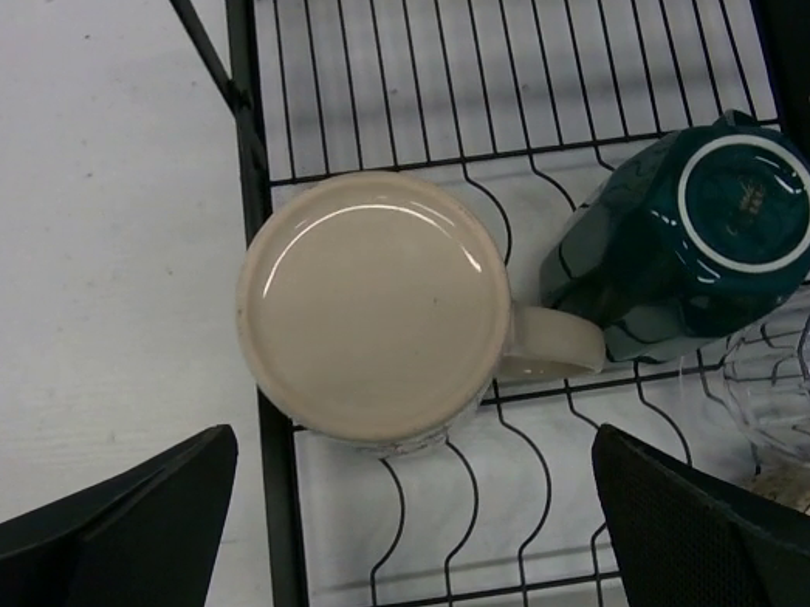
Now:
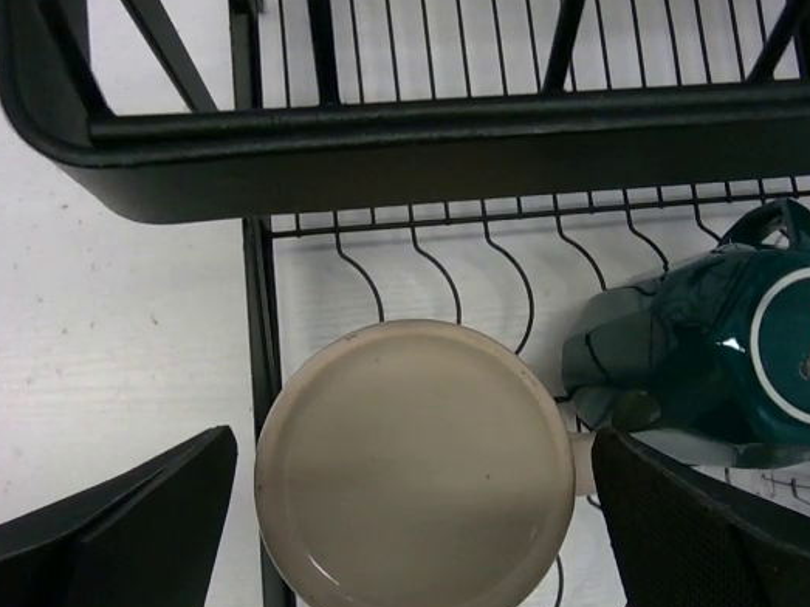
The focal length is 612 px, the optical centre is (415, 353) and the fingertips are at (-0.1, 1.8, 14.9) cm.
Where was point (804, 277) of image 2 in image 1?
[724, 145]
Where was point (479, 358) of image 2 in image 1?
[426, 206]
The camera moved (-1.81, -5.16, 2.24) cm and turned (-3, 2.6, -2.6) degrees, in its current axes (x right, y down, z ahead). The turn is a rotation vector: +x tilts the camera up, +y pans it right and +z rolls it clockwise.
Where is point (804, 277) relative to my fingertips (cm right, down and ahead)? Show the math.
Match in image 1: (724, 145)
Lens distortion: small
Without the rotation = (724, 145) rotated by (3, -2.6, 2.6) degrees = (705, 127)
Shift in y = 127 − 277 = -150 px
Pixels from centre = 127 − 353 = -226 px
Depth = (focal length × move down − pixels from centre × move ahead) / shift = (612 × (-5.16) − (-226) × 2.24) / (-150) = (-3157.92 − (-506.24)) / (-150) = -2651.68 / (-150) = 17.7 cm
Right of the camera = (x − centre x) × depth / focal length = (804 − 415) × 17.7 / 612 = 11.3 cm
Down from the camera = (y − centre y) × depth / focal length = (277 − 353) × 17.7 / 612 = -2.2 cm
From the fingertips = (right, down, depth) − fingertips = (11.3, -2.2, 17.7) − (-0.1, 1.8, 14.9) = (11.4, -4.0, 2.8) cm
Would closing now pinch that exact spot? no
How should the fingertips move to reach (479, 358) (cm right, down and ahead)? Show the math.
Match in image 1: (426, 206)
Lens distortion: small
Without the rotation = (426, 206) rotated by (3, -2.6, 2.6) degrees = (406, 172)
Shift in y = 172 − 358 = -186 px
Pixels from centre = 172 − 353 = -181 px
Depth = (focal length × move down − pixels from centre × move ahead) / shift = (612 × (-5.16) − (-181) × 2.24) / (-186) = (-3157.92 − (-405.44)) / (-186) = -2752.48 / (-186) = 14.8 cm
Right of the camera = (x − centre x) × depth / focal length = (479 − 415) × 14.8 / 612 = 1.5 cm
Down from the camera = (y − centre y) × depth / focal length = (358 − 353) × 14.8 / 612 = 0.1 cm
From the fingertips = (right, down, depth) − fingertips = (1.5, 0.1, 14.8) − (-0.1, 1.8, 14.9) = (1.6, -1.7, -0.1) cm
Would closing now pinch that exact spot? maybe
